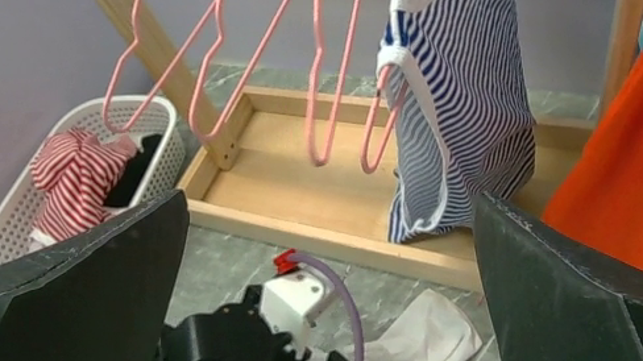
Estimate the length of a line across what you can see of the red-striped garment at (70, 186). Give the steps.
Real size: about 14.3 cm
Opposite edges: (50, 236), (93, 135)
Apparent size = sqrt((93 - 50)^2 + (236 - 135)^2) = 110 px
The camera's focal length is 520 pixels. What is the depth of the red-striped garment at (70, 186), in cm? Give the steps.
Distance = focal length * real size / apparent size = 520 * 14.3 / 110 = 67.6 cm
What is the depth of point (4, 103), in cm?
79.2
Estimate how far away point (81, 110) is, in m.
0.876
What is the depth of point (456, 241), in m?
0.642
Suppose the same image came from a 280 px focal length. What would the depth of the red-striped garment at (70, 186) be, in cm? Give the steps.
Distance = focal length * real size / apparent size = 280 * 14.3 / 110 = 36.4 cm
